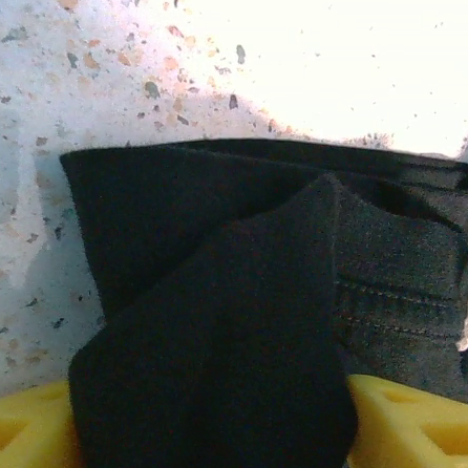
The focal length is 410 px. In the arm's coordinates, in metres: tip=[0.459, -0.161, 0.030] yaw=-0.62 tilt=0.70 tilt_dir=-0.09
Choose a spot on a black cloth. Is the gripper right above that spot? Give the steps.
Black cloth: at (264, 271)
Going straight down, the gripper lands at: (224, 395)
Gap right in the picture ≈ 0.001 m
Gap up in the picture ≈ 0.031 m
Picture right, in the arm's axes = (cos(yaw), sin(yaw)) = (cos(-0.62), sin(-0.62)) = (0.814, -0.581)
Picture up, in the arm's axes = (-sin(yaw), cos(yaw)) = (0.581, 0.814)
Move = gap right · picture right + gap up · picture up = 0.001 · (0.814, -0.581) + 0.031 · (0.581, 0.814) = (0.019, 0.025) m
Target = tip + move = (0.459, -0.161) + (0.019, 0.025) = (0.478, -0.136) m
Distance to move = √(0.019² + 0.025²) = 0.031 m
Lined up (within 0.02 m)? 0.031 ≥ 0.02, so no
